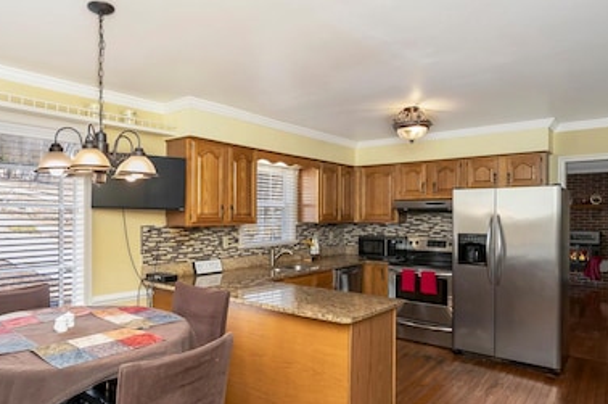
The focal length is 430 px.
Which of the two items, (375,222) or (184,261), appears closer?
(184,261)

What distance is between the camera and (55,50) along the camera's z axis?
8.24 feet

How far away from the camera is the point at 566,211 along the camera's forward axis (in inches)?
184

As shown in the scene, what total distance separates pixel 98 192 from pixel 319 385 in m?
2.09

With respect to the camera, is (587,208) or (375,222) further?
(587,208)

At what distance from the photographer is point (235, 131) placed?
13.5 ft

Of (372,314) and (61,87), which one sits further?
(61,87)

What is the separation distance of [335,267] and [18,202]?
324cm

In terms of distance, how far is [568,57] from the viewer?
3102mm

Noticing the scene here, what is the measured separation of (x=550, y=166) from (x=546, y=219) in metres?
0.86

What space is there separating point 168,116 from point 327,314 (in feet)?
7.80

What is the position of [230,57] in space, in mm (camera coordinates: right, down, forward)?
(-486, -908, 2796)

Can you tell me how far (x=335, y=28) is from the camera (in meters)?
2.47

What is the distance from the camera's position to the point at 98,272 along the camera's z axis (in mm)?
3208

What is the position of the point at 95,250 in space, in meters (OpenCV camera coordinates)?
(-1.66, 0.38, 3.21)

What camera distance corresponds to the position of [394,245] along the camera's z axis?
5958 millimetres

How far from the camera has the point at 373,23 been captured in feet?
8.01

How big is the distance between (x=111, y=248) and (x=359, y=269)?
3.19 meters

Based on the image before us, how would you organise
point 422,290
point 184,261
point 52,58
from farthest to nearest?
point 422,290
point 184,261
point 52,58

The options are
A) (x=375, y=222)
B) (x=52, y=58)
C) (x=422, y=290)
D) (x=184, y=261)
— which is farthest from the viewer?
(x=375, y=222)

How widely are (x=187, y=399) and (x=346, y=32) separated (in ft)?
6.73

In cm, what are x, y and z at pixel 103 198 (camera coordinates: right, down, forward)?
(-154, -3, 312)

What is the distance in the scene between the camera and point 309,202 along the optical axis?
536 centimetres
